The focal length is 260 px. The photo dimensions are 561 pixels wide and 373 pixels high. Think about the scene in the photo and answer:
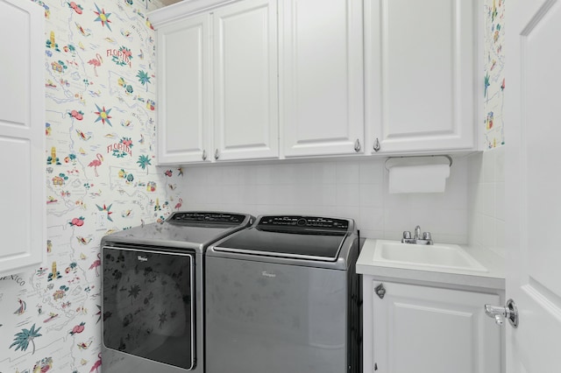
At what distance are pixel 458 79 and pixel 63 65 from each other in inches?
77.0

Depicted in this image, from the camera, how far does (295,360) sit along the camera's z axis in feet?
3.77

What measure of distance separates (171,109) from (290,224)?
1.16 meters

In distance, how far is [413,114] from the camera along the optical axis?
1273 mm

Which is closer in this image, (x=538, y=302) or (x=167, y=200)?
(x=538, y=302)

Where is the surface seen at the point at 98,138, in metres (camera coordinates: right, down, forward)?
(-1.07, -0.28, 1.53)

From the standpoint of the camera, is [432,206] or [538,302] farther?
[432,206]

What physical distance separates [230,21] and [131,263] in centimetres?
158

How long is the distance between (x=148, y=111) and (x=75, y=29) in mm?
571

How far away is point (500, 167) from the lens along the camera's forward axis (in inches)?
42.3

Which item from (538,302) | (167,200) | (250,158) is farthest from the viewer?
(167,200)

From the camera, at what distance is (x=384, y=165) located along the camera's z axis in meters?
1.63

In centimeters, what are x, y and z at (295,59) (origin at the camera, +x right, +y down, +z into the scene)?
(9, -72, 148)

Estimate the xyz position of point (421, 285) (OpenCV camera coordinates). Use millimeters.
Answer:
(581, 407, 1072)

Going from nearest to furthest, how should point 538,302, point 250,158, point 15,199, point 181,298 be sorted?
point 538,302 → point 15,199 → point 181,298 → point 250,158

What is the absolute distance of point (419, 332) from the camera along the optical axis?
1.07 meters

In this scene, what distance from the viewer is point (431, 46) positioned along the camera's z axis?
1.23 meters

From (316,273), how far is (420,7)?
53.0 inches

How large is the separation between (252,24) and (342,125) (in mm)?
849

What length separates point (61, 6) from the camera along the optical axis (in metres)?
1.33

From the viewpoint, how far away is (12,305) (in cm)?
116

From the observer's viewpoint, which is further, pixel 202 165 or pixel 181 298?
pixel 202 165

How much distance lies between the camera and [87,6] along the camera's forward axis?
146cm
